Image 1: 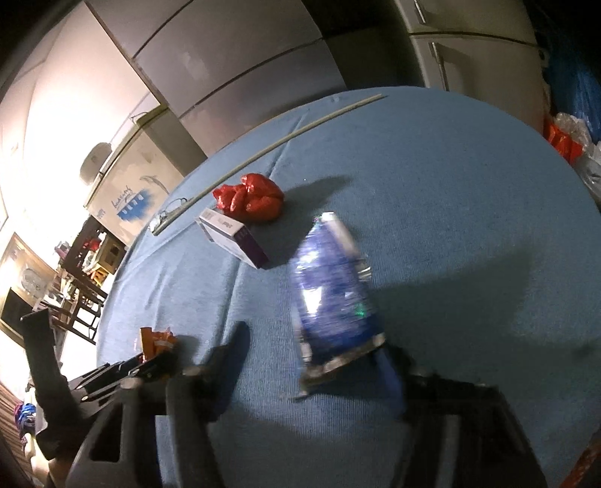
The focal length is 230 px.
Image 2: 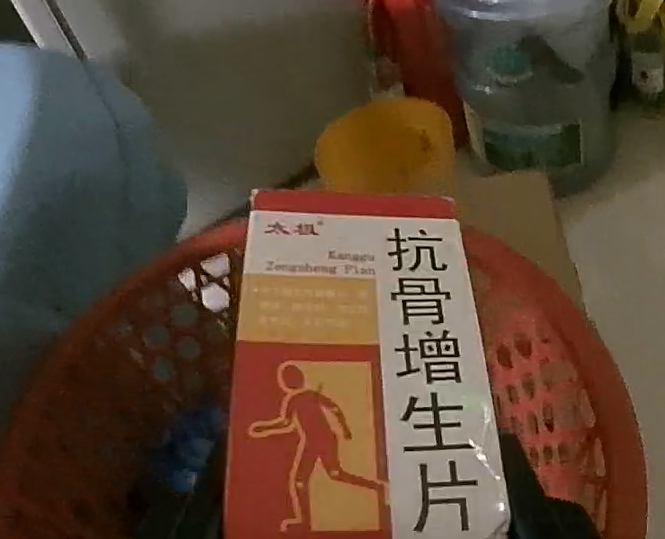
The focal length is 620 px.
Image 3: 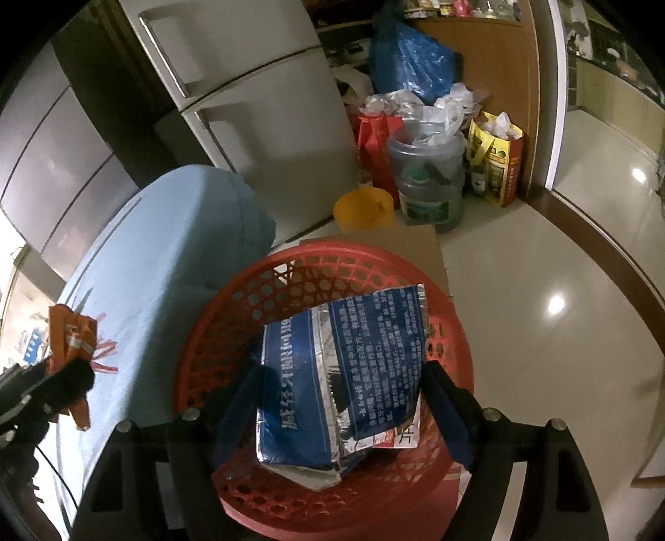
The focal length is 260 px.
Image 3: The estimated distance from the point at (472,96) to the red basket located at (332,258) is 103.1 cm.
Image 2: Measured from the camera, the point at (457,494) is 9.4 cm away.
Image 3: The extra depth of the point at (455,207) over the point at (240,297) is 57.8 cm.
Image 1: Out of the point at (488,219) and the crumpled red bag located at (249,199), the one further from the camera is the crumpled red bag located at (249,199).
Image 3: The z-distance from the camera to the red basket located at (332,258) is 23.6 cm.
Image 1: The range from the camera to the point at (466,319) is 11.3 cm.
